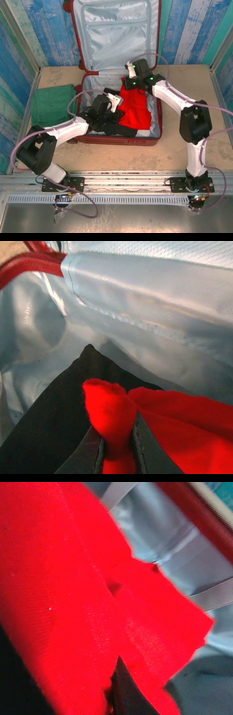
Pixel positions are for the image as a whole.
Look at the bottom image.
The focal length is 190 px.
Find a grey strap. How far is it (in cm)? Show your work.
Location: (224, 592)
Endpoints: (218, 584), (226, 605)
Apparent size = sqrt((226 - 218)^2 + (605 - 584)^2) = 22 px
Real size: about 2.2 cm
Distance from the camera = focal length * real size / apparent size = 190 * 2.2 / 22 = 19.0 cm
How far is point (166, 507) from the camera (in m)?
0.186
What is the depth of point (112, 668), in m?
0.075
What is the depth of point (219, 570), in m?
0.175
